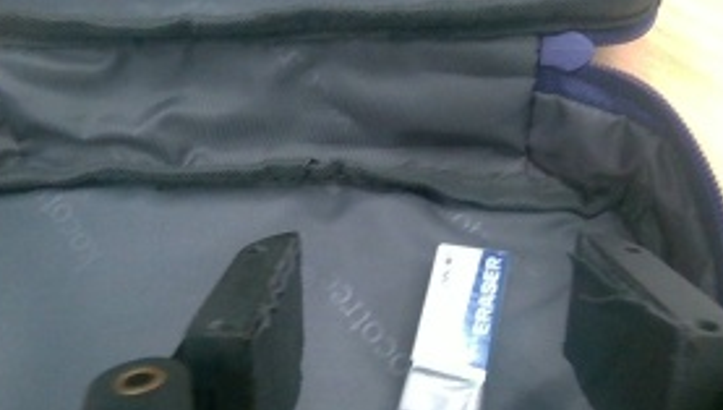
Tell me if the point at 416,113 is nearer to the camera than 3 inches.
no

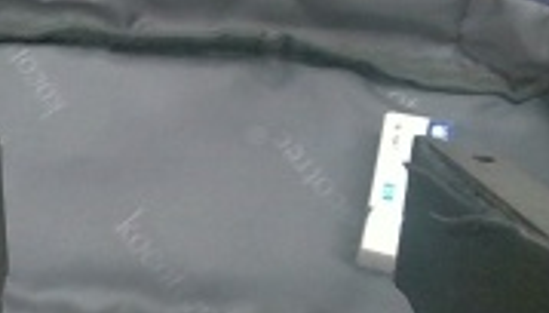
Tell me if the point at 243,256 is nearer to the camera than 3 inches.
no

